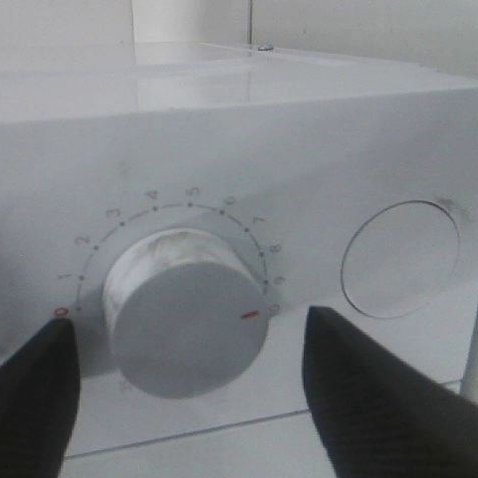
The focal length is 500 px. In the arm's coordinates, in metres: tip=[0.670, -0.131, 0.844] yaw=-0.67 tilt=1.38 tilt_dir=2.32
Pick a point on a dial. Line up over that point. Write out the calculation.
Dial: pixel (182, 318)
Going straight down, the gripper lands at: (178, 350)
Gap right in the image ≈ 0.008 m
Gap up in the image ≈ 0.012 m
Image right, in the arm's axes = (cos(yaw), sin(yaw)) = (cos(-0.67), sin(-0.67)) = (0.784, -0.621)
Image up, in the arm's axes = (-sin(yaw), cos(yaw)) = (0.621, 0.784)
Move = gap right × image right + gap up × image up = 0.008 × (0.784, -0.621) + 0.012 × (0.621, 0.784) = (0.014, 0.004) m
Target = tip + move = (0.670, -0.131) + (0.014, 0.004) = (0.684, -0.127) m
Distance to move = √(0.014² + 0.004²) = 0.015 m
Lined up to begin with (within 0.02 m)? 0.015 < 0.02, so yes
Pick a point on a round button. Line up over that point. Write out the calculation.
Round button: pixel (401, 259)
Going straight down, the gripper lands at: (178, 350)
Gap right in the image ≈ -0.004 m
Gap up in the image ≈ 0.018 m
Image right, in the arm's axes = (cos(yaw), sin(yaw)) = (cos(-0.67), sin(-0.67)) = (0.784, -0.621)
Image up, in the arm's axes = (-sin(yaw), cos(yaw)) = (0.621, 0.784)
Move = gap right × image right + gap up × image up = -0.004 × (0.784, -0.621) + 0.018 × (0.621, 0.784) = (0.008, 0.017) m
Target = tip + move = (0.670, -0.131) + (0.008, 0.017) = (0.678, -0.114) m
Distance to move = √(0.008² + 0.017²) = 0.019 m
Lined up to begin with (within 0.02 m)? 0.019 < 0.02, so yes
